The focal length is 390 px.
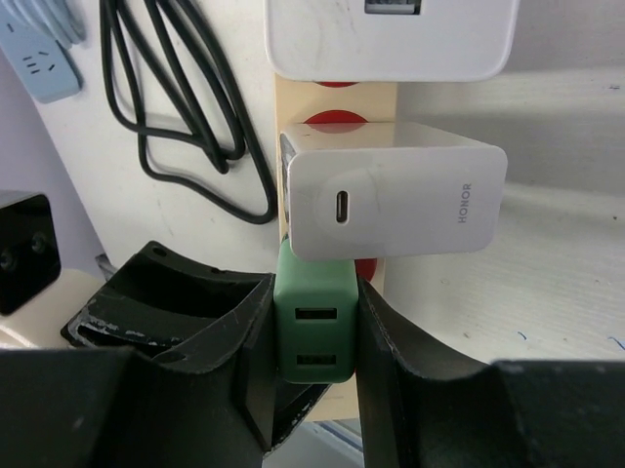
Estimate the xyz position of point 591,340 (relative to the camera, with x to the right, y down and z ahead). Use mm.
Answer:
(125, 46, 175)

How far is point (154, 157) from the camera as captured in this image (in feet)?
1.184

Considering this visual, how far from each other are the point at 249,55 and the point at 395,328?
0.645 ft

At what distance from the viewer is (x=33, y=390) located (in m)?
0.033

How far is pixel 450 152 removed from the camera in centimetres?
9.7

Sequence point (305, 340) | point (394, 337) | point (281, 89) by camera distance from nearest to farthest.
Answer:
point (394, 337)
point (305, 340)
point (281, 89)

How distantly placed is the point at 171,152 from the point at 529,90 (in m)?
0.286

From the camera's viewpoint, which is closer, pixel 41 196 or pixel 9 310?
pixel 9 310

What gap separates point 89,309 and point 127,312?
0.013 metres

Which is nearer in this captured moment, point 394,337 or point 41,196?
point 394,337

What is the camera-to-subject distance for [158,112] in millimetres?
319

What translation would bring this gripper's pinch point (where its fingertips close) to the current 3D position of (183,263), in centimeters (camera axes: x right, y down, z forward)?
(-7.1, -0.5, 5.4)

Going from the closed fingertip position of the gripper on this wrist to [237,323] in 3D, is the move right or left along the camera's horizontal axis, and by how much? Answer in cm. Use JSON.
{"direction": "left", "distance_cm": 1.9}

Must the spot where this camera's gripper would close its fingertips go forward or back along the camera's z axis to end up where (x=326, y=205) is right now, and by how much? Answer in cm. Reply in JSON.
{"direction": "back", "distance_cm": 4.9}

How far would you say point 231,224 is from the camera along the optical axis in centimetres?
32.7

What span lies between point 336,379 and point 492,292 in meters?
0.114

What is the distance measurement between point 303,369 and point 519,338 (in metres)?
0.135

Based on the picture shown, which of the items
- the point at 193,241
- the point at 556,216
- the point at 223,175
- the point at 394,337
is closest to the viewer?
the point at 394,337

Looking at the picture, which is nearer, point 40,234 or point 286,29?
point 286,29

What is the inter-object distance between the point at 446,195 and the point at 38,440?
9.3cm

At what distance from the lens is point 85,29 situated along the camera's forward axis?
334 millimetres

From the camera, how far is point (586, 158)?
0.471 feet

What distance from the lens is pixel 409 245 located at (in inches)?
4.18

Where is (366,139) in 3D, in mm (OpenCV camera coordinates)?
(13, -28, 109)

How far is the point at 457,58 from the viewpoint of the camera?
97mm

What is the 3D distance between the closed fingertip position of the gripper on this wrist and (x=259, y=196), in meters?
0.150

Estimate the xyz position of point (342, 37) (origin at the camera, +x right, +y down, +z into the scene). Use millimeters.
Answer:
(5, -50, 93)
